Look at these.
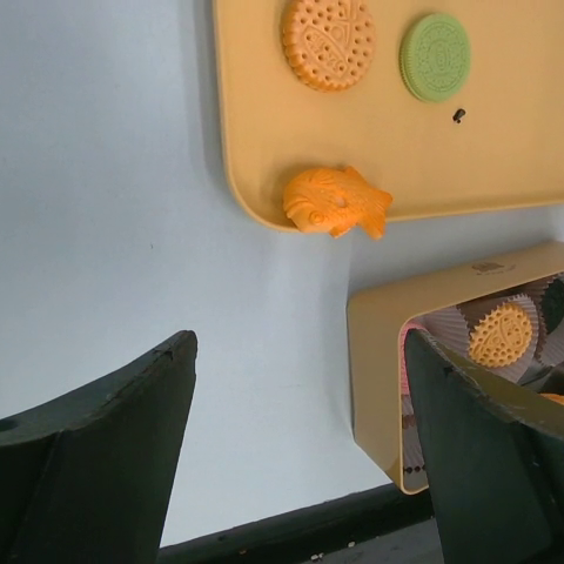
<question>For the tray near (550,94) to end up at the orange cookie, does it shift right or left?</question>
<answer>left</answer>
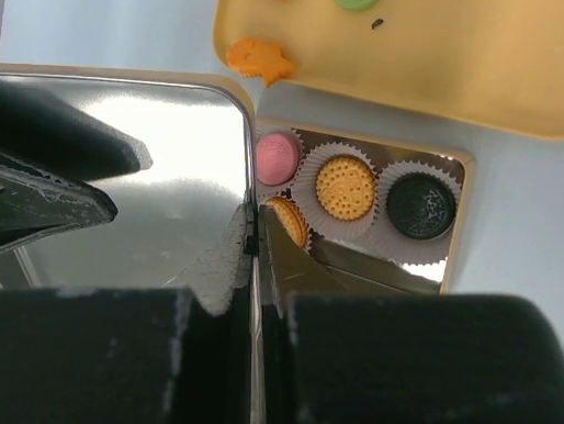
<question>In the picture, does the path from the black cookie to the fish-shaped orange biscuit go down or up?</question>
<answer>up</answer>
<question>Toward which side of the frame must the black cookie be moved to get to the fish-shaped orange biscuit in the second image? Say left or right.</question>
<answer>left</answer>
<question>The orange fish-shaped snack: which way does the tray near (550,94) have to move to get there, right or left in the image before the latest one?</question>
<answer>left</answer>
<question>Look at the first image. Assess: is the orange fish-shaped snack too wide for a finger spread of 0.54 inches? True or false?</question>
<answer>true</answer>
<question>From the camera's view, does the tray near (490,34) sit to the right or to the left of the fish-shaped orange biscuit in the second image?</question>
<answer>right</answer>
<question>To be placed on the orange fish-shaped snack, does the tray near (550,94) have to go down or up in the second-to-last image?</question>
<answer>down</answer>
